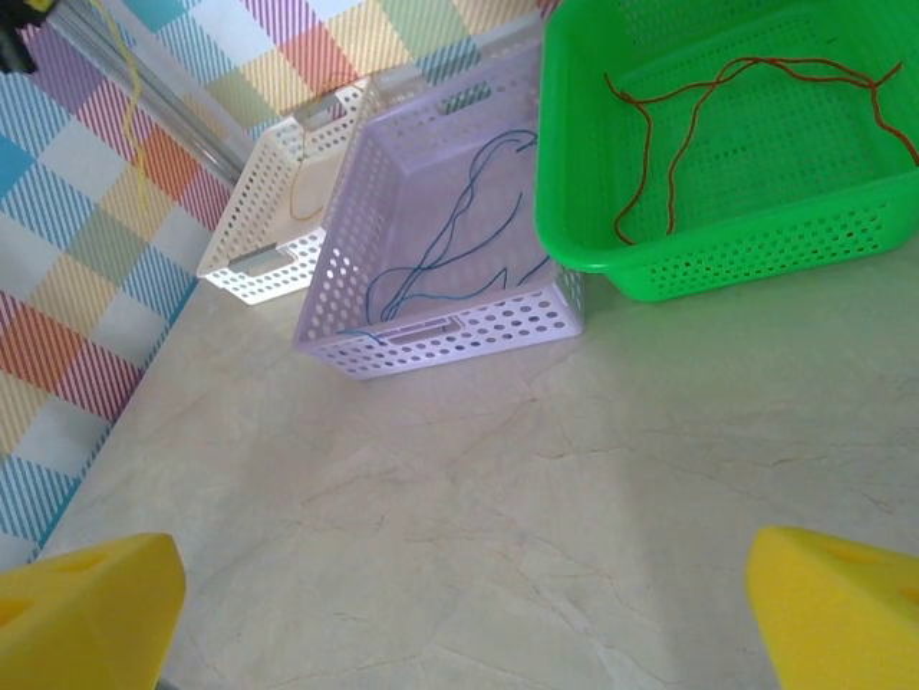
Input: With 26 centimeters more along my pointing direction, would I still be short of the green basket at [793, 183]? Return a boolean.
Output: True
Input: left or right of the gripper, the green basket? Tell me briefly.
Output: The green basket is positioned to the gripper's right.
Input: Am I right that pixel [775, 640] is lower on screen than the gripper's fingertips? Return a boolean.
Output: True.
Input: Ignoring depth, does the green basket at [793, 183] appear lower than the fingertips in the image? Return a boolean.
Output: False.
